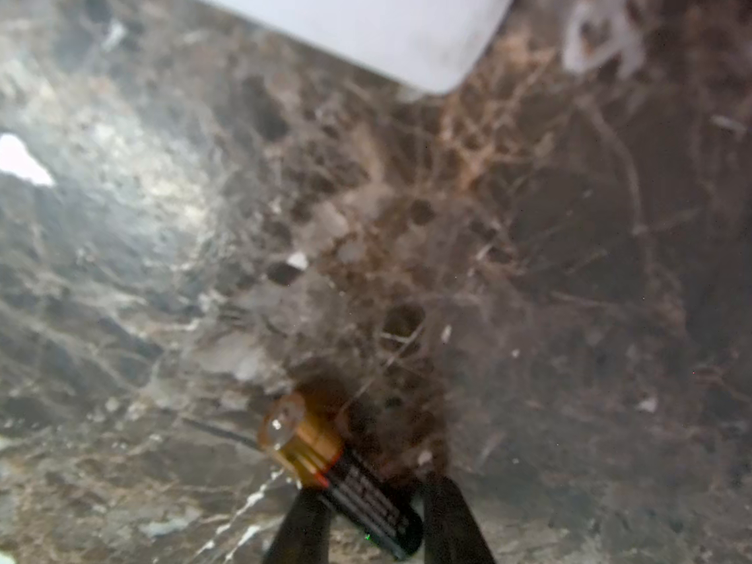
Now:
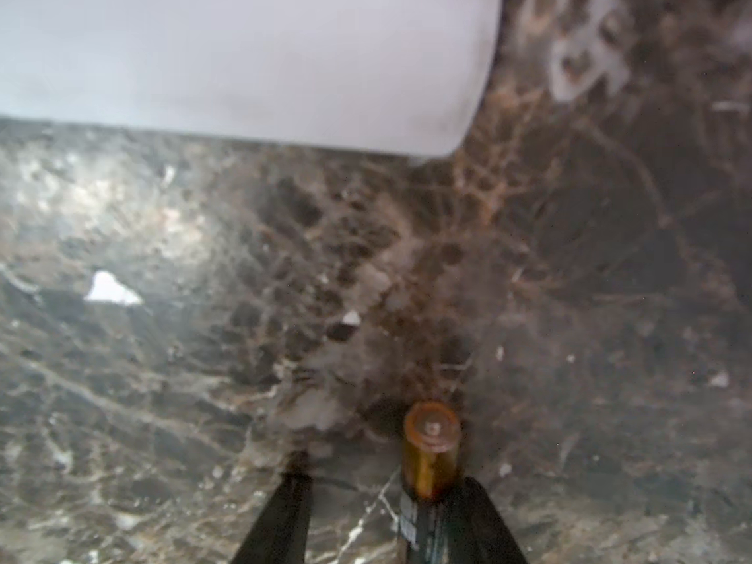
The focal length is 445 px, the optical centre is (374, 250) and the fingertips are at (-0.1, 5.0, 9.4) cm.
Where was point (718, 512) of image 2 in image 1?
[615, 534]
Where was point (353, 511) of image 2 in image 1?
[257, 474]
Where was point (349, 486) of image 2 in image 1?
[257, 446]
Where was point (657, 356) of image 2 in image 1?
[598, 368]
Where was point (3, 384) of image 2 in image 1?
out of view
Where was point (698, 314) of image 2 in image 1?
[645, 334]
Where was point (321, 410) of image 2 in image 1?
[243, 357]
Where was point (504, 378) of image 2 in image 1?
[444, 360]
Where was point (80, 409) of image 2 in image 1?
out of view
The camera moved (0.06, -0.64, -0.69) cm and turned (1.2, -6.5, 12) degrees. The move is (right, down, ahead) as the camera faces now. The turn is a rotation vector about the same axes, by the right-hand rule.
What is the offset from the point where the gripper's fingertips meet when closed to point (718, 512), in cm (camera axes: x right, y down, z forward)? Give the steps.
In image 1: (615, 534)
Lens distortion: small, but non-square pixels can throw off triangulation
Depth by eye ≈ 10.6 cm
Right of the camera ≈ 8.2 cm
Down from the camera ≈ 5.8 cm
Offset = (right, down, depth) − fingertips = (8.2, 5.8, 10.6) − (-0.1, 5.0, 9.4) = (8.3, 0.8, 1.2) cm
Is that point where the fingertips would close? no
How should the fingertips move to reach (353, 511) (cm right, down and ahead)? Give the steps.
In image 1: (257, 474)
Lens distortion: small, but non-square pixels can throw off triangulation
Depth by eye ≈ 9.9 cm
Right of the camera ≈ -0.5 cm
Down from the camera ≈ 5.4 cm
Offset = (right, down, depth) − fingertips = (-0.5, 5.4, 9.9) − (-0.1, 5.0, 9.4) = (-0.4, 0.4, 0.5) cm
Is that point where the fingertips would close? yes
